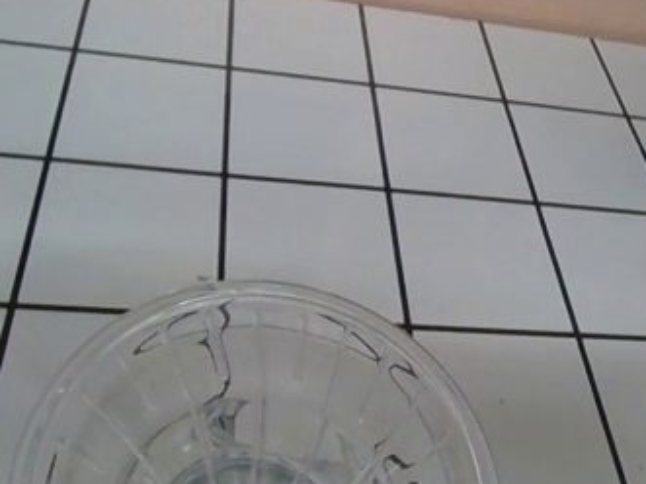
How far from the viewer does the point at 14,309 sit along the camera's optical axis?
1.239 feet

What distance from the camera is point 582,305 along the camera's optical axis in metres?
0.446

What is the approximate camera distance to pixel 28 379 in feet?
1.169

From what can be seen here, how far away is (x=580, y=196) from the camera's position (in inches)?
19.92

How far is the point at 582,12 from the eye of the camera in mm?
621

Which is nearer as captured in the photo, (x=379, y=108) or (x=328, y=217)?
(x=328, y=217)

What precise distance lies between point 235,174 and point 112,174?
7.0cm

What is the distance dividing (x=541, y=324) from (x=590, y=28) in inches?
12.60

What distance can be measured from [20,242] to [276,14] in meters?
0.267

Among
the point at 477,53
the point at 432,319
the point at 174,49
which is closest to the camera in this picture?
the point at 432,319

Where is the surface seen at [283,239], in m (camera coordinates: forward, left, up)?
(0.436, 0.021, 0.002)

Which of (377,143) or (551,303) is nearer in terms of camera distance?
(551,303)

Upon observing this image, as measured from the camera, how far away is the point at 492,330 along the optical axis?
0.422 meters

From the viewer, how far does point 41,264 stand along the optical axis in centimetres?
39.7

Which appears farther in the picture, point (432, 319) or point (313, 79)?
point (313, 79)

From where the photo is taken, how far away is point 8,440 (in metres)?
0.338

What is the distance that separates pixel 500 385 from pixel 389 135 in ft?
0.614

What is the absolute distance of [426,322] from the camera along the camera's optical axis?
0.418 meters

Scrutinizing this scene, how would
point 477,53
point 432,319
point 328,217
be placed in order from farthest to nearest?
point 477,53 → point 328,217 → point 432,319

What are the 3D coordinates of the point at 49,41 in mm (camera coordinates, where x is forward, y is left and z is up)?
(505, 177, 130)

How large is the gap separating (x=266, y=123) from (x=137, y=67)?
93 millimetres

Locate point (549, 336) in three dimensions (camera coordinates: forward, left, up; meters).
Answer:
(0.426, -0.126, -0.053)

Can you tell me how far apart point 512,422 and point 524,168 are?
0.192 metres
